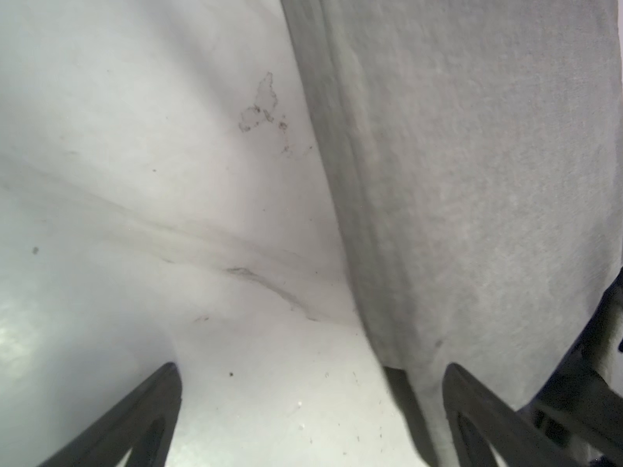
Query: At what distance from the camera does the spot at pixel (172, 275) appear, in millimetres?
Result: 98 millimetres
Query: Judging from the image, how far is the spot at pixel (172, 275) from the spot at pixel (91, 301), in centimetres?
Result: 2.4 centimetres
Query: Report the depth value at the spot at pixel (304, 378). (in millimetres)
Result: 124 millimetres
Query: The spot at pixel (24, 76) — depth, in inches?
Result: 3.1 inches
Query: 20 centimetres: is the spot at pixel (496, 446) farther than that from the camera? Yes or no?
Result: no
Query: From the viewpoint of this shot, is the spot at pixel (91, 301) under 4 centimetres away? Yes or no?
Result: no
